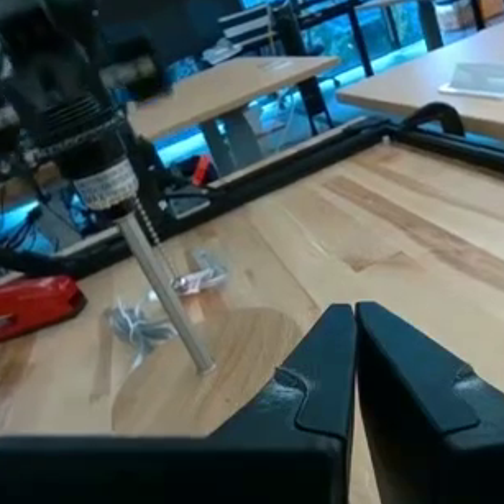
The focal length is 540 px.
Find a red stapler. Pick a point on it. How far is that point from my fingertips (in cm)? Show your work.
Where the fingertips would meet: at (371, 324), depth ≈ 10.9 cm
Red stapler: at (32, 304), depth ≈ 60.2 cm
Forward = object depth − fingertip depth = 60.2 − 10.9 = 49.3 cm
Right of the fingertips ≈ -33.6 cm
Down from the fingertips ≈ 6.2 cm
Distance = √(forward² + right² + down²) = √(49.3² + (-33.6)² + 6.2²) = 60.0 cm
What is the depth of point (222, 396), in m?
0.33
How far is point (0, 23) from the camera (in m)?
0.27
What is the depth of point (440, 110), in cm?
73.7
